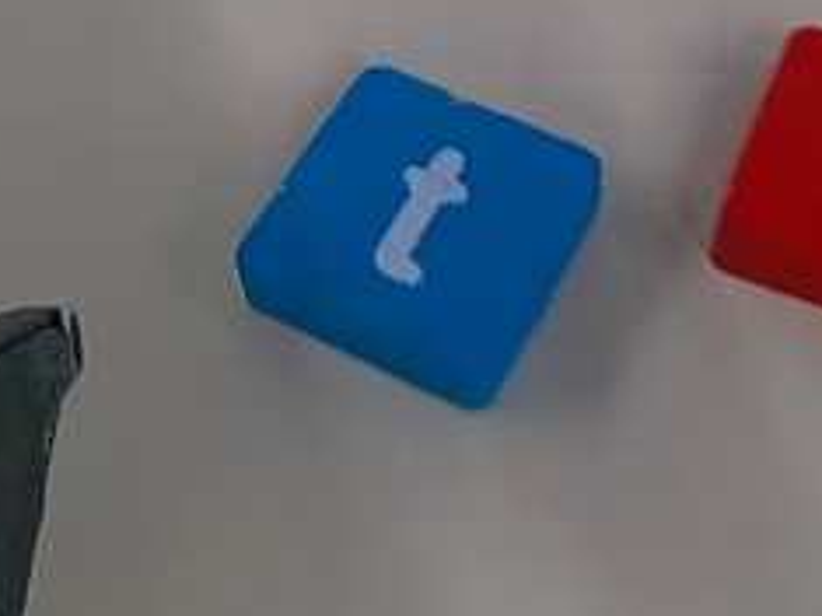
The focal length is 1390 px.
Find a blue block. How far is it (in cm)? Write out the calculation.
Pixel: (414, 243)
Opposite edges: (295, 167), (550, 290)
Size in the image = sqrt((550 - 295)^2 + (290 - 167)^2) = 283 px
Physical size ≈ 3.1 cm
Depth = focal length * physical size / size in the image = 1390 * 3.1 / 283 = 15.2 cm
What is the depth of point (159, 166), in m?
0.161
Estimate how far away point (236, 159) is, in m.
0.161
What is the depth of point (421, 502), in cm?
14.0
